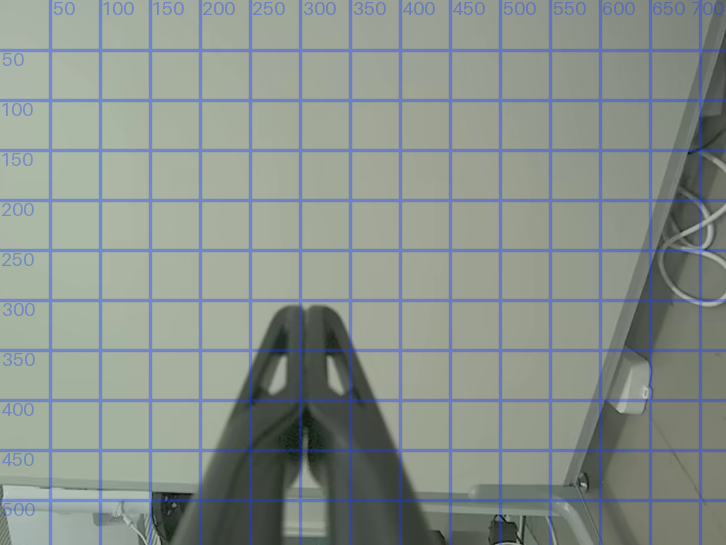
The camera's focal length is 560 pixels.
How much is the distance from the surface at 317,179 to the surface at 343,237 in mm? 88 millimeters
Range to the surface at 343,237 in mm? 758 millimeters
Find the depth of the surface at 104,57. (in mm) 627 millimeters
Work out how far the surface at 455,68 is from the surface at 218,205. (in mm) 339 millimeters
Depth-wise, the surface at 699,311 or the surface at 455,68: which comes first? the surface at 455,68
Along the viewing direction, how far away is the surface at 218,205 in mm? 724 millimeters
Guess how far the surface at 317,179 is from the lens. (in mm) 718 millimeters
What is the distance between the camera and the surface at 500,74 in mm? 672 millimeters
